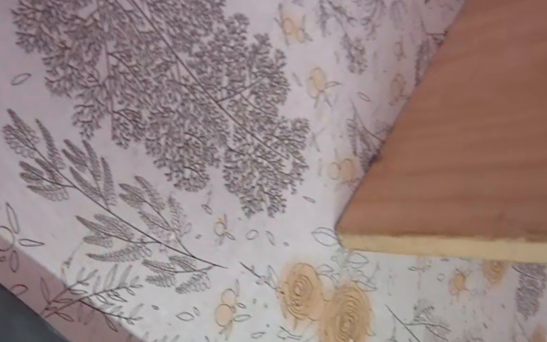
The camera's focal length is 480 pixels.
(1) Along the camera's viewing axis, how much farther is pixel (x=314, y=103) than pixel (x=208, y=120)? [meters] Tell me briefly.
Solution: By about 0.050 metres.
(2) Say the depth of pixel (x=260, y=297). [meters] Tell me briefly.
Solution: About 0.230 metres.
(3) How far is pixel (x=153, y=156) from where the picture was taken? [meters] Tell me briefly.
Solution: It's roughly 0.191 metres from the lens.
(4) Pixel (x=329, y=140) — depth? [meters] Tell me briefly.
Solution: 0.269 metres from the camera.
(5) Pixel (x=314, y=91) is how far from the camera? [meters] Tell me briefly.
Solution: 0.263 metres, roughly.
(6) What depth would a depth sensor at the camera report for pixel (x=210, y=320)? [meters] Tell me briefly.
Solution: Around 0.207 metres.
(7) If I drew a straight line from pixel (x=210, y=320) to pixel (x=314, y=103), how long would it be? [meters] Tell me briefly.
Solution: My estimate is 0.115 metres.
